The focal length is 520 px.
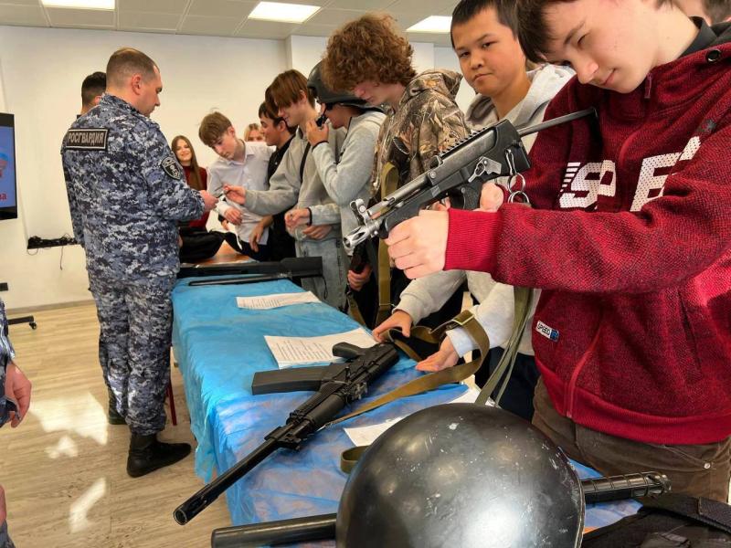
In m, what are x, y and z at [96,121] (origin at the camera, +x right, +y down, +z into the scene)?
(-1.14, -0.64, 2.20)

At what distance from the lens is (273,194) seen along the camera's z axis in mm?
3080

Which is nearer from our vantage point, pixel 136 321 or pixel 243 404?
pixel 243 404

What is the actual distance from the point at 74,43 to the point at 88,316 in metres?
3.22

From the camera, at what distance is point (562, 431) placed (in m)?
0.94

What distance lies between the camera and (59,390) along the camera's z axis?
11.4 ft

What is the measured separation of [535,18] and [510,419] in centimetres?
54

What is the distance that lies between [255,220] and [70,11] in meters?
3.98

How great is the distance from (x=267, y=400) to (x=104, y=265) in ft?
5.07

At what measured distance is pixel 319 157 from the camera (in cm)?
237

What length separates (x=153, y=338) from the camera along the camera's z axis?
248cm

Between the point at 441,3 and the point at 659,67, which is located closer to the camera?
the point at 659,67

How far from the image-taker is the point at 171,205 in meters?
2.33

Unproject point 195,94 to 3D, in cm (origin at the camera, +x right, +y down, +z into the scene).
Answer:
(-219, -231, 670)

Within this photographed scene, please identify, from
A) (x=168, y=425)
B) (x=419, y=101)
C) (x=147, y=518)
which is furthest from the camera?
(x=168, y=425)

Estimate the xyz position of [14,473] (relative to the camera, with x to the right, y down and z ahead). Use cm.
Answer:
(-168, 96, 249)

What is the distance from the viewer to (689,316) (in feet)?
2.36

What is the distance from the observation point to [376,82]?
6.20 ft

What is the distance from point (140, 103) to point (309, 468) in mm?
2081

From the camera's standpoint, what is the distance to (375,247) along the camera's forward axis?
2.00 m

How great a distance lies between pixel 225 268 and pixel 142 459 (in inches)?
39.3

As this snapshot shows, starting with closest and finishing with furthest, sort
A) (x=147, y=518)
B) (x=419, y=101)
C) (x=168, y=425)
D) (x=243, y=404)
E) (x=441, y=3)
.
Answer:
(x=243, y=404) → (x=419, y=101) → (x=147, y=518) → (x=168, y=425) → (x=441, y=3)

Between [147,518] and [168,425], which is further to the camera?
[168,425]
